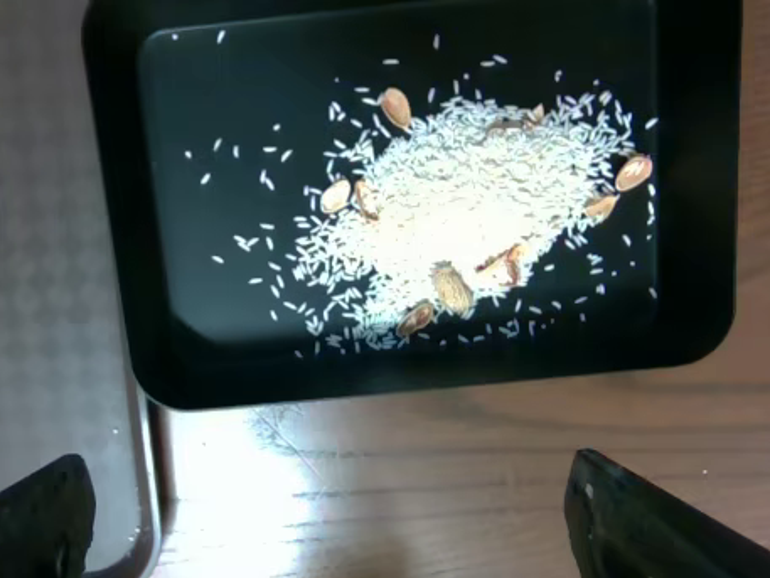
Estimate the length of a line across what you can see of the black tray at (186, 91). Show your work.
Physical span ≈ 27.7 cm
Opposite edges: (108, 203), (735, 203)
Apparent span = 735 - 108 = 627 px
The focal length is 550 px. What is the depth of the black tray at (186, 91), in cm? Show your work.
Depth = focal length × physical span / apparent span = 550 × 27.7 / 627 = 24.3 cm
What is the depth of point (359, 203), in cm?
27.0
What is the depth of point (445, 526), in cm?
30.4
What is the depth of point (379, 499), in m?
0.30
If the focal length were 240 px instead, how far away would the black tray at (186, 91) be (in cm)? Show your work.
Depth = focal length × physical span / apparent span = 240 × 27.7 / 627 = 10.6 cm
